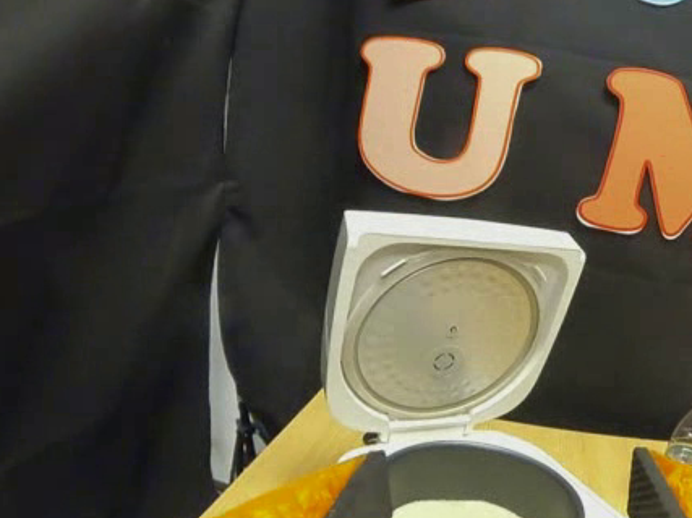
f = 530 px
As the crow flies, the surface at (441,334) to the surface at (135,131) is 64.6 cm.
The camera sees the surface at (195,224) at a depth of 100.6 cm.
The straight-line distance between the surface at (161,356) and the surface at (522,505) is 74.0 cm.
